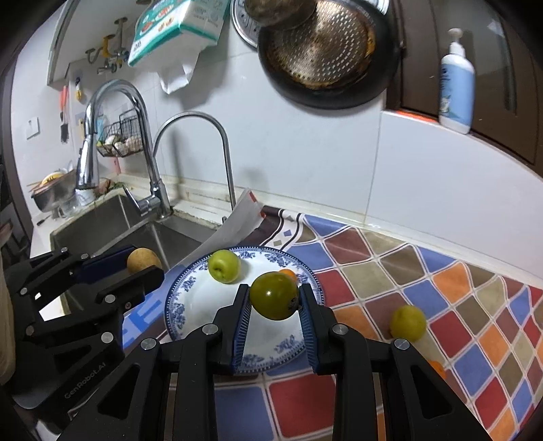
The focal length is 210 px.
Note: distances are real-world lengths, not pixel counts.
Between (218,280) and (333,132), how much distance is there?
296 millimetres

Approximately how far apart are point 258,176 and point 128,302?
373mm

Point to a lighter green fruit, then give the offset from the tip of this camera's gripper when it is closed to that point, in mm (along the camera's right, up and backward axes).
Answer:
(223, 266), offset (-72, -10, -158)

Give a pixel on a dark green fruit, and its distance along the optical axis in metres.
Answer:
[273,295], 0.108 metres

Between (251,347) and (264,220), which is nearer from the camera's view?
(251,347)

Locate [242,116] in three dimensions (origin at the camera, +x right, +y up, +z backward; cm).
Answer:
(-6.4, 23.5, -36.9)

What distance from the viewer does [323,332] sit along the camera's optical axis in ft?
0.248

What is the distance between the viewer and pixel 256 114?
0.354 m

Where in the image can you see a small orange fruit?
(288, 273)

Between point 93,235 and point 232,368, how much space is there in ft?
2.297

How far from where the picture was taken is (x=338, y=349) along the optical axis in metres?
0.067

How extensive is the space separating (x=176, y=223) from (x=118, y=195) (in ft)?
1.645

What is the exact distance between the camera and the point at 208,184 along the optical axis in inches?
20.35

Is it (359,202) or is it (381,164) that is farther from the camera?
(359,202)

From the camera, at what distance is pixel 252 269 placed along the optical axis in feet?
1.086

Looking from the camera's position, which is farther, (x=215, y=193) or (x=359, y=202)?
(x=215, y=193)

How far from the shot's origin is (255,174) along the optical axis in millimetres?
431

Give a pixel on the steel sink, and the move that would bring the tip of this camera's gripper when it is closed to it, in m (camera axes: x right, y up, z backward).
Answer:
[112,217], offset (-0.561, 0.092, -0.435)

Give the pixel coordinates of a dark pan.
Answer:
(325, 51)

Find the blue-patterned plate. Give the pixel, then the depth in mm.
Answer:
(179,305), 261 mm

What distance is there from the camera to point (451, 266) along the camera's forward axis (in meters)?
0.264

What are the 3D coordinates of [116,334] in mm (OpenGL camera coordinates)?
(-78, -50, -73)

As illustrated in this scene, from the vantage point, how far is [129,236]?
0.463 m
